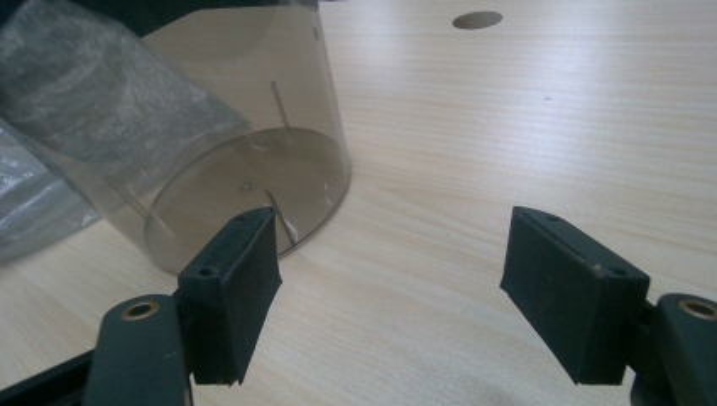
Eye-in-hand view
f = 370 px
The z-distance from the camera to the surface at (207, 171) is 6.2 inches.
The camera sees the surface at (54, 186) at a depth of 12.1 inches.
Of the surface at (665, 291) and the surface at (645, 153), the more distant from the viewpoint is the surface at (645, 153).
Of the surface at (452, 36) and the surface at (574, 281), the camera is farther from the surface at (452, 36).
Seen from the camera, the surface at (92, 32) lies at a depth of 4.6 inches.
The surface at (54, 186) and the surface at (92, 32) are 10.3 inches apart.
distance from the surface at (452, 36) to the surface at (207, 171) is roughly 11.9 inches
